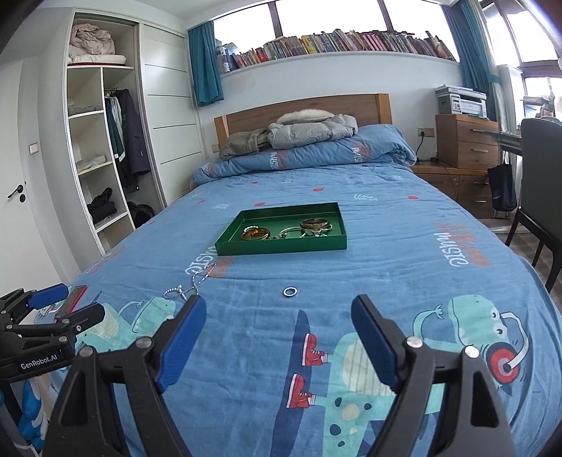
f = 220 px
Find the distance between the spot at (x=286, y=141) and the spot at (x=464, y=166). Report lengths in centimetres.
138.4 centimetres
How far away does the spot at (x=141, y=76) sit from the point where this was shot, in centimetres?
115.2 centimetres
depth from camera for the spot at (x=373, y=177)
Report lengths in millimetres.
983 millimetres
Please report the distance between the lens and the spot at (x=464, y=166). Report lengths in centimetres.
123.2 centimetres
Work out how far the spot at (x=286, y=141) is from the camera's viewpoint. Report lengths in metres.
1.368 metres
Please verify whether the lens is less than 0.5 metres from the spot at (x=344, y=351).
yes
